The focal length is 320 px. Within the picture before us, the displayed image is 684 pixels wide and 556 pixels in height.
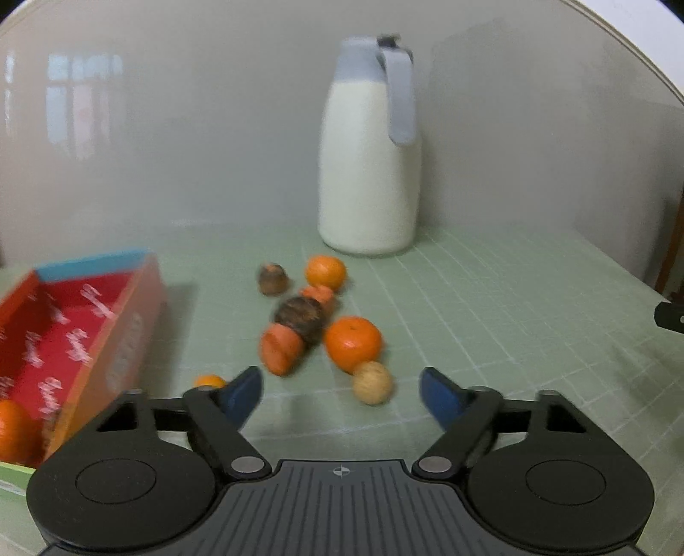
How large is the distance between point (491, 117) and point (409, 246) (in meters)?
0.287

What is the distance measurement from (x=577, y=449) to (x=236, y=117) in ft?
1.636

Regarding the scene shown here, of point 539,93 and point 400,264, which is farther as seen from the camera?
point 539,93

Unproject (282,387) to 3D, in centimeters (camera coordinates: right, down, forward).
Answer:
(-4.1, 6.4, 21.2)

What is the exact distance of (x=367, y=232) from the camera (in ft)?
1.233

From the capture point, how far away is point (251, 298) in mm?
308

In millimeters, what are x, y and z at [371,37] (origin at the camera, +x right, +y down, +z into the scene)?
(45, -382, 359)

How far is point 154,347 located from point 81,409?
4.94 inches

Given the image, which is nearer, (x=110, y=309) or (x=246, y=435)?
(x=246, y=435)

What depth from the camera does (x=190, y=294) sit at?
0.310 meters

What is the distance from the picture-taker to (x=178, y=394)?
196 millimetres

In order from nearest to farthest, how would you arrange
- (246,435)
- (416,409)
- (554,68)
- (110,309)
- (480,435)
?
(480,435), (246,435), (416,409), (110,309), (554,68)

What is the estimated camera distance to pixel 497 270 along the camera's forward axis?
0.377 metres

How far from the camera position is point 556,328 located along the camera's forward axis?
27.2 centimetres

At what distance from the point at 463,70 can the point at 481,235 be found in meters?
0.282

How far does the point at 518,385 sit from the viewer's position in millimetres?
211

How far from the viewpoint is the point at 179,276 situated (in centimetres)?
34.4

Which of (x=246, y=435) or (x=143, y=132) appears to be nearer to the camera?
(x=246, y=435)

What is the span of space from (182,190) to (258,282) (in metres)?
0.256

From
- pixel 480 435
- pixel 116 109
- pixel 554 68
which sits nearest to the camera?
pixel 480 435

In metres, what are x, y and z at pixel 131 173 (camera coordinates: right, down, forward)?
(-0.334, -0.193, 0.402)

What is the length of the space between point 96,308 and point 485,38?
2.237 feet

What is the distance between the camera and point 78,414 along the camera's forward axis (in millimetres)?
111
